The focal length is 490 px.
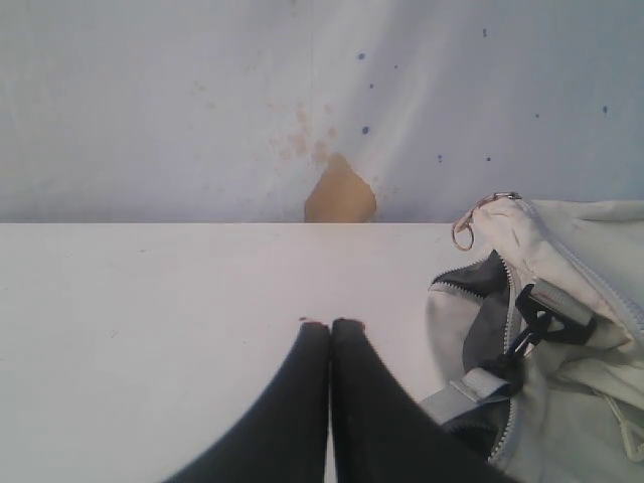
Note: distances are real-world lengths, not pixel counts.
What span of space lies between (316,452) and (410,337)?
43.4cm

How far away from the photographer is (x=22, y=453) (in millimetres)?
361

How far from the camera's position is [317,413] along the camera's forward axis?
0.08 metres

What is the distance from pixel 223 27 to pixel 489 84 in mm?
380

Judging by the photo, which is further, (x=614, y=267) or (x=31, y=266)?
(x=31, y=266)

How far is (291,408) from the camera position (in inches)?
3.09

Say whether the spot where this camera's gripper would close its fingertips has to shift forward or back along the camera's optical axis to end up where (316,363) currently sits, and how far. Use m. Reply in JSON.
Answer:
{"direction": "back", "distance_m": 0.027}

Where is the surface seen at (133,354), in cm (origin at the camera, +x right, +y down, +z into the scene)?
(-17.5, 12.7, 46.8)

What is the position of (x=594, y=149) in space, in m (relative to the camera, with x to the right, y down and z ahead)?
(0.410, -0.105, 0.749)

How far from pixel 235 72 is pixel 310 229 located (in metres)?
0.25

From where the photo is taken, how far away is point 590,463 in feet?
1.00

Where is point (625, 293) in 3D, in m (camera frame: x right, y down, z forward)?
(0.196, 0.047, 0.321)

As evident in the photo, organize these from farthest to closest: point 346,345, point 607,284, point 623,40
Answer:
point 623,40
point 607,284
point 346,345

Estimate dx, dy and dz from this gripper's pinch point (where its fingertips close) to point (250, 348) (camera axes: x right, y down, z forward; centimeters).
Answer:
(-6.9, 9.2, 35.5)

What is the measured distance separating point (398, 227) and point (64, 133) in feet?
1.71

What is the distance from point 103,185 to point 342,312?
46.9 cm

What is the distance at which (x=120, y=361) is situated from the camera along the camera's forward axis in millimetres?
459

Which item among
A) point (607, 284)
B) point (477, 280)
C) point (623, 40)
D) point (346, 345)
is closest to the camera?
point (346, 345)

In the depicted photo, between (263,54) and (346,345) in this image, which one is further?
(263,54)

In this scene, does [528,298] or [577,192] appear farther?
[577,192]

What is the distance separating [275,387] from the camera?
3.36 inches

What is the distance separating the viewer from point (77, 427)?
15.19 inches

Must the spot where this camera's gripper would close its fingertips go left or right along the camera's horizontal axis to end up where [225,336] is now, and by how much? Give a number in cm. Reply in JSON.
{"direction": "left", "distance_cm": 9.6}

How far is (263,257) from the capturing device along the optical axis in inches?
25.91

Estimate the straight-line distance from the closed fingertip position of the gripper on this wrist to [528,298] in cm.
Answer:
25.9

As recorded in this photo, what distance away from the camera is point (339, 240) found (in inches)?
27.95

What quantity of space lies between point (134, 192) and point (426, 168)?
1.511ft
